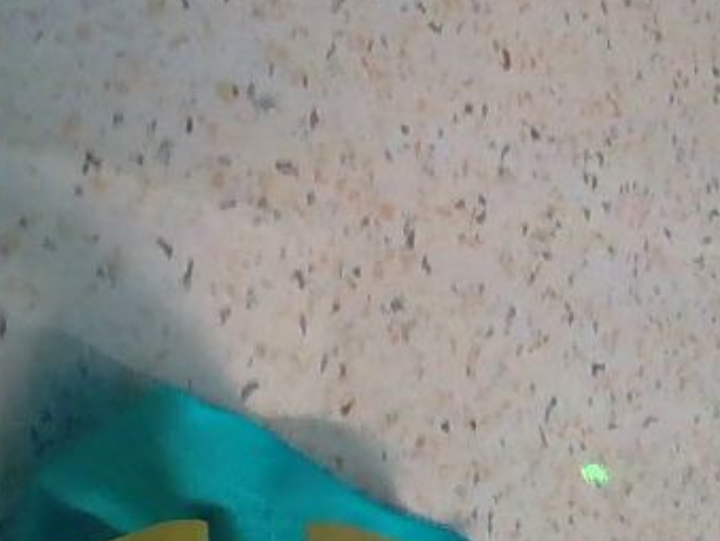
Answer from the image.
From the lens, the spot at pixel (553, 429) is about 0.205 m away.
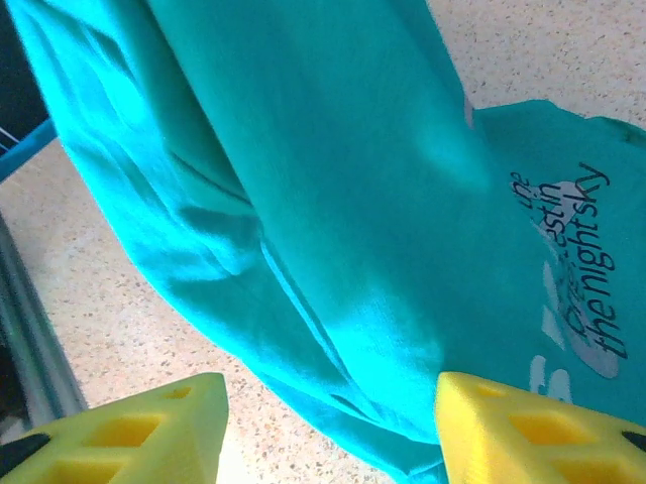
From the lens, the spot at pixel (193, 368) is about 0.305 m away.
